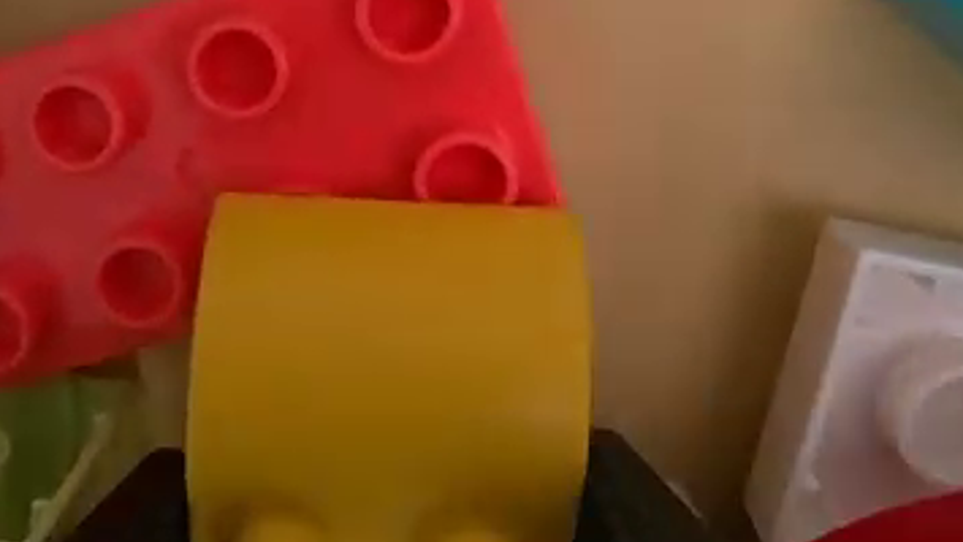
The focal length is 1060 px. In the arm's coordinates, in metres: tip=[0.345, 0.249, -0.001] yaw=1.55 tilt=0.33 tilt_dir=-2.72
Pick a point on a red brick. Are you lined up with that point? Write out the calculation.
Red brick: at (180, 136)
Where the gripper would land: (383, 499)
Offset right in the image ~ -0.021 m
Offset up in the image ~ 0.032 m
Image right, in the arm's axes = (cos(yaw), sin(yaw)) = (cos(1.55), sin(1.55)) = (0.021, 1.000)
Image up, in the arm's axes = (-sin(yaw), cos(yaw)) = (-1.000, 0.021)
Move = offset right * image right + offset up * image up = -0.021 * (0.021, 1.000) + 0.032 * (-1.000, 0.021) = (-0.032, -0.020) m
Target = tip + move = (0.345, 0.249) + (-0.032, -0.020) = (0.313, 0.229) m
Length of the move = sqrt((-0.032)**2 + (-0.020)**2) = 0.038 m
Lined up (within 0.02 m)? 0.038 >= 0.02, so no
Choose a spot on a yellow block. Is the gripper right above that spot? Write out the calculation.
Yellow block: at (391, 334)
Where the gripper would land: (383, 499)
Offset right in the image ~ 0.002 m
Offset up in the image ~ 0.019 m
Image right, in the arm's axes = (cos(yaw), sin(yaw)) = (cos(1.55), sin(1.55)) = (0.021, 1.000)
Image up, in the arm's axes = (-sin(yaw), cos(yaw)) = (-1.000, 0.021)
Move = offset right * image right + offset up * image up = 0.002 * (0.021, 1.000) + 0.019 * (-1.000, 0.021) = (-0.019, 0.002) m
Target = tip + move = (0.345, 0.249) + (-0.019, 0.002) = (0.326, 0.251) m
Length of the move = sqrt((-0.019)**2 + 0.002**2) = 0.019 m
Lined up (within 0.02 m)? 0.019 < 0.02, so yes
